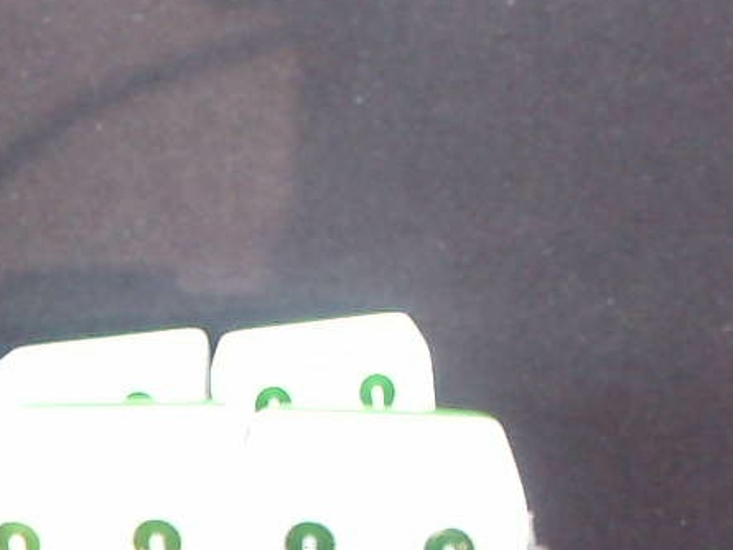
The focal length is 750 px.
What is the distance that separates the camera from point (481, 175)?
12.9cm

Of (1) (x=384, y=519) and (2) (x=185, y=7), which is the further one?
(2) (x=185, y=7)

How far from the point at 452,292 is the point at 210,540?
64 millimetres

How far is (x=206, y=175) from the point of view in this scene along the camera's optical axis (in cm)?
12.3

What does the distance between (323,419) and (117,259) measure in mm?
53

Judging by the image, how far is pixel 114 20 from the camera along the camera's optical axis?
0.117 m

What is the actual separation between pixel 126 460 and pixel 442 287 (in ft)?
0.216

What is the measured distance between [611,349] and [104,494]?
0.302ft

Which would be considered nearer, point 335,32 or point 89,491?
point 89,491

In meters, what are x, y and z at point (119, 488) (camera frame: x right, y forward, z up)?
(-0.028, 0.082, -0.024)

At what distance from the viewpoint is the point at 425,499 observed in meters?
0.084

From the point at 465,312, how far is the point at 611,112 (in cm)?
4.2

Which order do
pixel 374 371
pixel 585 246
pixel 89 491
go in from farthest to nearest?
pixel 585 246, pixel 374 371, pixel 89 491

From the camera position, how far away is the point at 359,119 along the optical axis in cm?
12.5

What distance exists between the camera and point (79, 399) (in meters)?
0.109

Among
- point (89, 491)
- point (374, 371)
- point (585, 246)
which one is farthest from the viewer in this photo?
point (585, 246)

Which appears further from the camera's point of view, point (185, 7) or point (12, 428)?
point (185, 7)

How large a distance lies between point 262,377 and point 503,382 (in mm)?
48

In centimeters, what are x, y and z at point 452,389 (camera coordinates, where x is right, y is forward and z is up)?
(1.5, 13.6, -2.1)

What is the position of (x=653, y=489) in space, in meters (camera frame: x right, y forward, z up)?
(0.053, 0.144, -0.040)

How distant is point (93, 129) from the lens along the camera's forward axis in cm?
12.0

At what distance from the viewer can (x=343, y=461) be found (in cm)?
8.5

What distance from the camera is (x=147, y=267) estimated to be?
12.5cm
